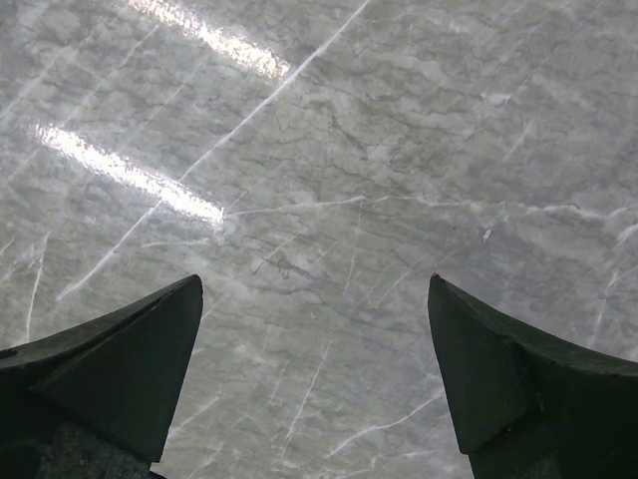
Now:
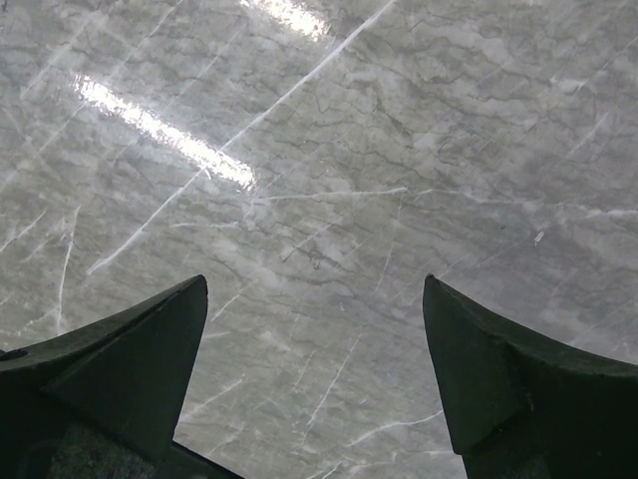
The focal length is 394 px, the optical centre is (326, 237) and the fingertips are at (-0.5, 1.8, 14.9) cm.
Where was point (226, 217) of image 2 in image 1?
[197, 233]
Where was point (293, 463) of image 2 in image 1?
out of view
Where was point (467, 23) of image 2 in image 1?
[405, 49]
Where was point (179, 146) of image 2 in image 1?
[150, 168]
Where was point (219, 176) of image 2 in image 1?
[189, 194]
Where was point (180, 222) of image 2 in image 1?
[152, 241]
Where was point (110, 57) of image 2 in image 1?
[80, 88]
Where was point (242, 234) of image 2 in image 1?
[213, 249]
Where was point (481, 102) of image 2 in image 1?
[424, 116]
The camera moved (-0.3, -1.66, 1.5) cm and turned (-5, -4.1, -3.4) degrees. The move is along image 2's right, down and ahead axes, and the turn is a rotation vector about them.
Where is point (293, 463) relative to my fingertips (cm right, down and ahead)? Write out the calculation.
In image 1: out of view, so can't triangulate
Estimated depth: about 30.6 cm
Right of the camera: about -2.6 cm
Down from the camera: about 17.8 cm
From the fingertips = (right, down, depth) - fingertips = (-2.6, 17.8, 30.6) - (-0.5, 1.8, 14.9) = (-2.1, 16.0, 15.7) cm
Is that point where the fingertips would close? no
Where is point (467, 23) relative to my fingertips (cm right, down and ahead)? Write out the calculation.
In image 1: (405, 49)
Lens distortion: small, but there's too little parallax to triangulate reliably
Estimated depth: about 20.1 cm
Right of the camera: about 7.2 cm
Down from the camera: about -11.1 cm
From the fingertips = (right, down, depth) - fingertips = (7.2, -11.1, 20.1) - (-0.5, 1.8, 14.9) = (7.7, -12.9, 5.2) cm
Is that point where the fingertips would close? no
